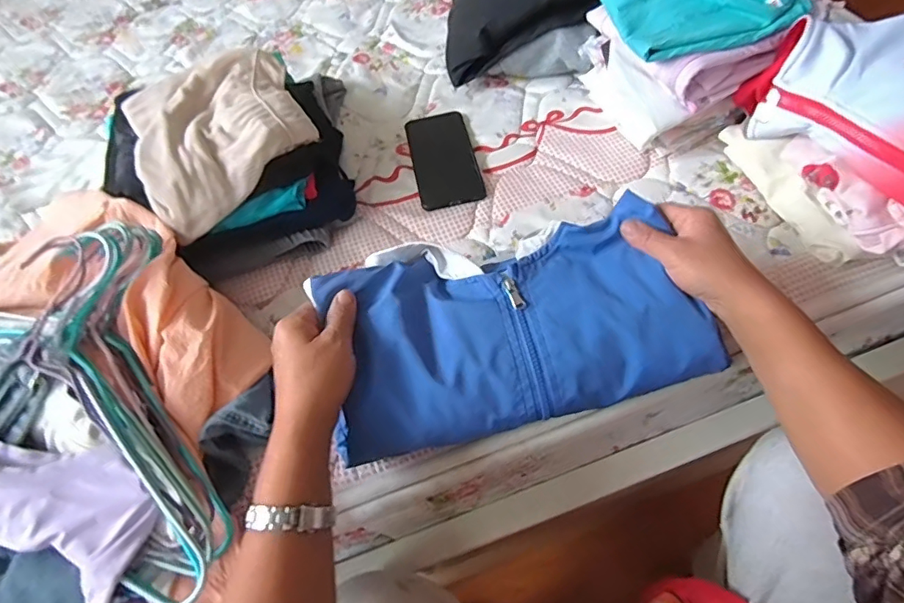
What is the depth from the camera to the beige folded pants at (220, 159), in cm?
56.1
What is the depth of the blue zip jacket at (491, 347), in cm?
45.0
